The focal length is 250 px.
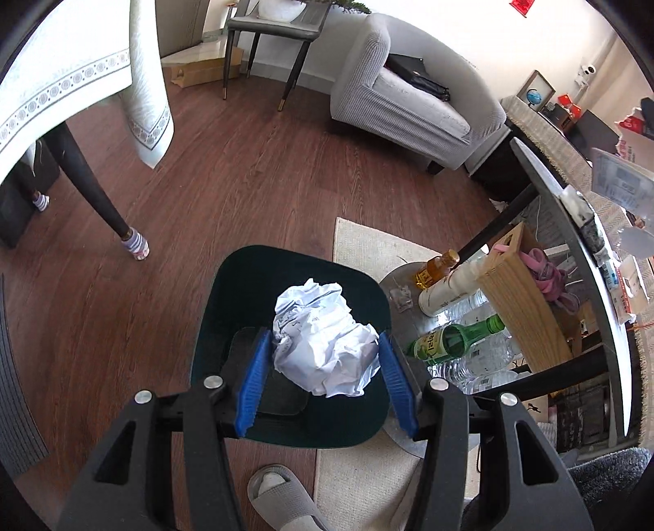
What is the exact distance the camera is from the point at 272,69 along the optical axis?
45.54 inches

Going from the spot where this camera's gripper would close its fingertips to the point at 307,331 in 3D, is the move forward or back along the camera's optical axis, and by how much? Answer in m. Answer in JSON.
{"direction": "back", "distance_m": 0.025}

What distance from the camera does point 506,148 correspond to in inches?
44.94

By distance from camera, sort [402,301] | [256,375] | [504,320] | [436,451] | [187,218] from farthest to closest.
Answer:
[187,218], [402,301], [504,320], [256,375], [436,451]

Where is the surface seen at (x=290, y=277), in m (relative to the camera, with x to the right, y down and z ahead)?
(-0.049, 0.009, 0.356)

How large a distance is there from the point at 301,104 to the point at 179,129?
659mm

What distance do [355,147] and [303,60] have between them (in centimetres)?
48.7

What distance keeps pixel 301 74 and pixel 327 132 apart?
601 millimetres

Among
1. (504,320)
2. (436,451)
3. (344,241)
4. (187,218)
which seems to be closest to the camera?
(436,451)

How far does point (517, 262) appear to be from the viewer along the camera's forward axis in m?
0.250

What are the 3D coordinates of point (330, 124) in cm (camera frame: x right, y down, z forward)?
(3.0, -71.0, 107.7)

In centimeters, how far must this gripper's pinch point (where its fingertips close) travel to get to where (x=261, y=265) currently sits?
22.0

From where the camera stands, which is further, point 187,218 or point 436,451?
point 187,218

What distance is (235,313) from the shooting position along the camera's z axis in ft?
1.452

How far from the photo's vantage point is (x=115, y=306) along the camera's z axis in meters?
0.421

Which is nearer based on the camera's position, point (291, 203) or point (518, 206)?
point (518, 206)

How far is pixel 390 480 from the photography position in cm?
42.7

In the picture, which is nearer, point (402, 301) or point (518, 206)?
point (518, 206)

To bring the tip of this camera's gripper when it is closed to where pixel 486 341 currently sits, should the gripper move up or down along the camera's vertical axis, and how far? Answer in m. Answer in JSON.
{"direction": "down", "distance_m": 0.083}

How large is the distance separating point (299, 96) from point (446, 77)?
0.823m

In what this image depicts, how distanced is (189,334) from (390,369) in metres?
0.495

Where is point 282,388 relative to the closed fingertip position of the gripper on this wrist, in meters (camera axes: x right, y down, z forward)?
(-0.088, 0.209, 0.345)

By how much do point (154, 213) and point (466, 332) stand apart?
779 mm

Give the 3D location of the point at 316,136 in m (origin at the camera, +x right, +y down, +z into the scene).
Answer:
(-0.037, -0.580, 0.979)

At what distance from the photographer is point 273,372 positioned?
0.488 metres

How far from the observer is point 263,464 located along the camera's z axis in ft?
1.259

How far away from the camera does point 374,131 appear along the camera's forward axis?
937 millimetres
